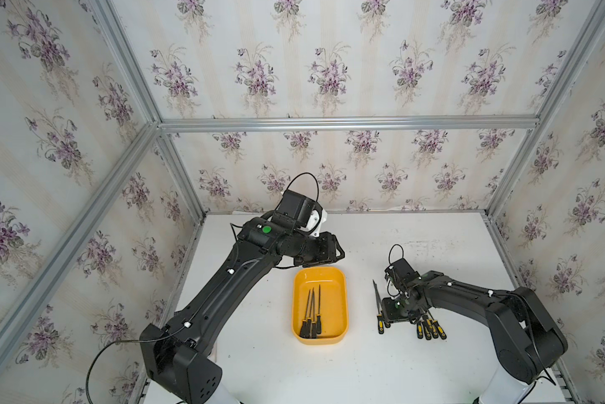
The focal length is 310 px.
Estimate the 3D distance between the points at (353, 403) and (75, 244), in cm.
73.5
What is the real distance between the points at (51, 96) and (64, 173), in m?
0.15
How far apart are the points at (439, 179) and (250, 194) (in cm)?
73.5
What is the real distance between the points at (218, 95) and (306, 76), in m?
0.27
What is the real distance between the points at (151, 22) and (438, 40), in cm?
74.5
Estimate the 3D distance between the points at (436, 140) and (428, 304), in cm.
62.6
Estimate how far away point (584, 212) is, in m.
0.84
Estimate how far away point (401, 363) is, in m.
0.86
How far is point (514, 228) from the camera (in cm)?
115.4
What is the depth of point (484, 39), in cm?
82.2
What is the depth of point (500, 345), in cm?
50.4
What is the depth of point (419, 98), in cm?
93.7
